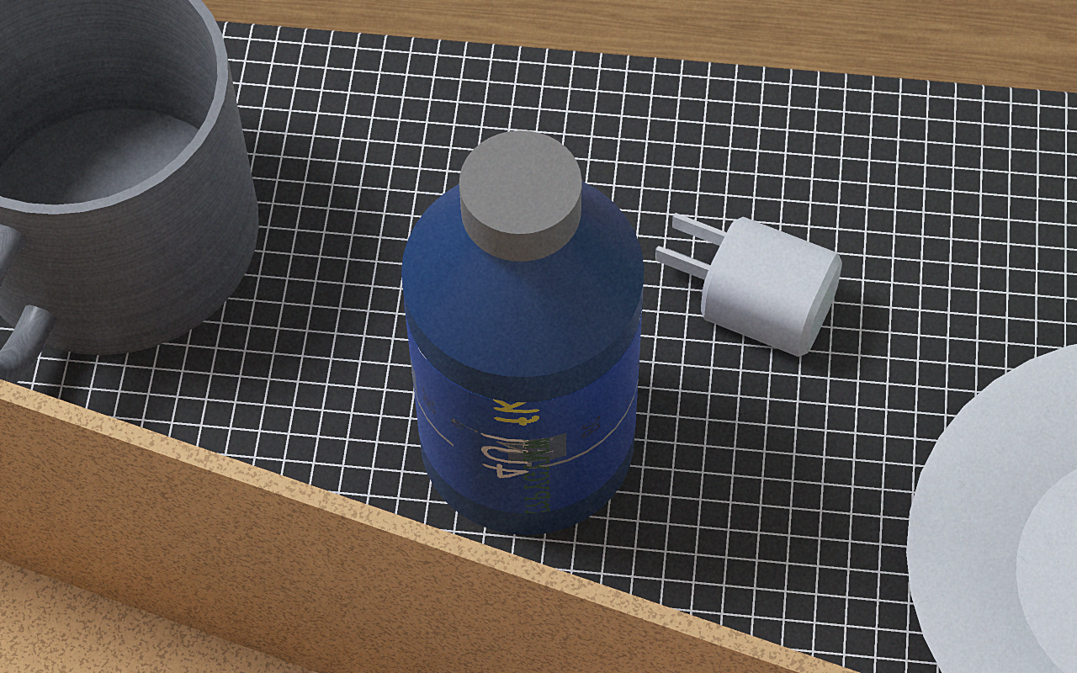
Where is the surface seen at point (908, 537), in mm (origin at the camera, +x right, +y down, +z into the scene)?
(104, 56, 689)

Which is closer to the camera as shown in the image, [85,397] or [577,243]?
[577,243]

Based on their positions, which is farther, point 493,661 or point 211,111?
point 211,111

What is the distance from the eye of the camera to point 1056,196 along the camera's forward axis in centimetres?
76.0

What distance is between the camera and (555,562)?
0.70 metres

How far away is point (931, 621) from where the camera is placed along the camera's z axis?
0.68 meters

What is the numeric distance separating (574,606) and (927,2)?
1246 millimetres

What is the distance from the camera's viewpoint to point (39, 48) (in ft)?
2.42

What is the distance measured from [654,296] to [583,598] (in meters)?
0.19

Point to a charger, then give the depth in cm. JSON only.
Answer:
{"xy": [761, 282], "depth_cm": 71.4}

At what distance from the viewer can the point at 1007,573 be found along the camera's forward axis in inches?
27.29

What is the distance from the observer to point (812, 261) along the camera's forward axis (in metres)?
0.72

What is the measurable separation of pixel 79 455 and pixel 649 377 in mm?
193

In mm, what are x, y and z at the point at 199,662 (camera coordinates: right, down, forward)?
(-95, 91, 685)

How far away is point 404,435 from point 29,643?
123mm

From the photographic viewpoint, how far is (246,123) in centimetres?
77.6

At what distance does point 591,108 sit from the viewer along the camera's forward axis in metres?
0.78

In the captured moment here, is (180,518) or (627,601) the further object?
(180,518)
